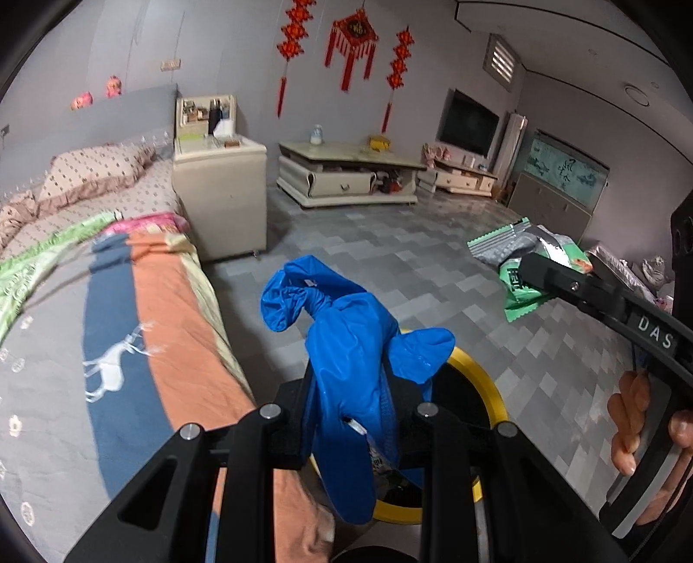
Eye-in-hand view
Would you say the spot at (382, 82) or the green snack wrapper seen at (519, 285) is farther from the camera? the spot at (382, 82)
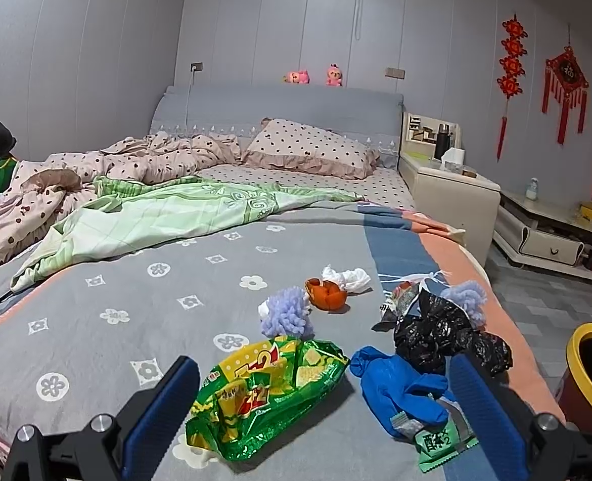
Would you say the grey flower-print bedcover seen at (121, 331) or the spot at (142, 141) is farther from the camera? the spot at (142, 141)
